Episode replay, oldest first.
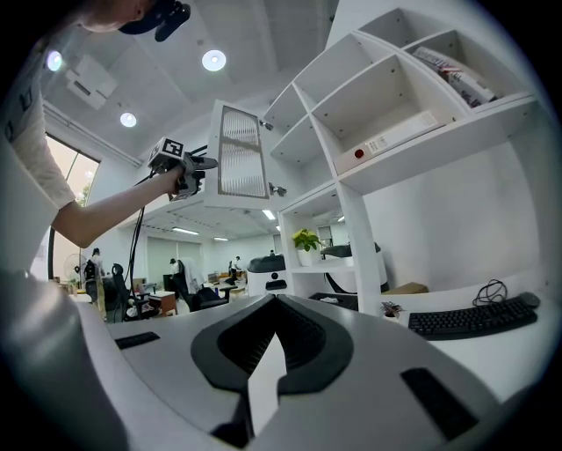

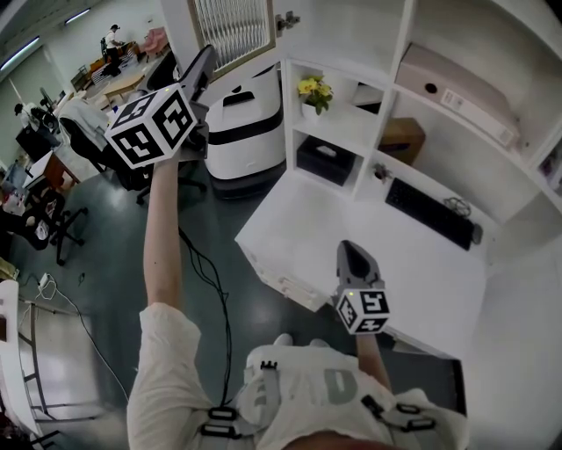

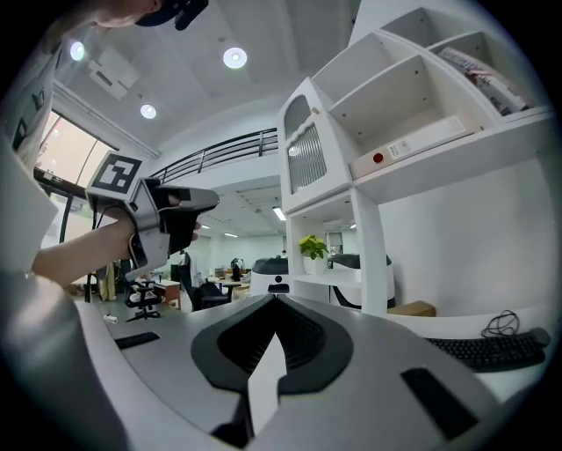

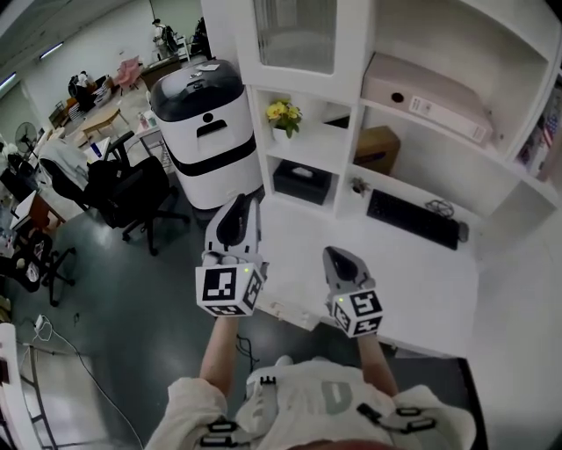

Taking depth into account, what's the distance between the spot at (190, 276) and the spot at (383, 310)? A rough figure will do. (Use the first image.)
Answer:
~1.6 m
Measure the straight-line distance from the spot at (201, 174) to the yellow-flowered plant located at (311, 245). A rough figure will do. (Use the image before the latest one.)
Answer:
~2.9 m
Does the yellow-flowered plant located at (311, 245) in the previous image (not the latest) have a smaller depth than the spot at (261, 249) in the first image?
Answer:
yes
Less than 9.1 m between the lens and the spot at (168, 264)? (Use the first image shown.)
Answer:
yes
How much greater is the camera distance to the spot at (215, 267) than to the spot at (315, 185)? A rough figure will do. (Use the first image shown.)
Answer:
~4.9 m
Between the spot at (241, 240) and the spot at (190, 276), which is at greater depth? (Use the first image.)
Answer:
the spot at (241, 240)
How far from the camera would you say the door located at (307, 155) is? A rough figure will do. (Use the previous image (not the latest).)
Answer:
~0.4 m
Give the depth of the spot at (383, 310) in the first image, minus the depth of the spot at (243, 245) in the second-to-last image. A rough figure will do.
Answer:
-5.5 m
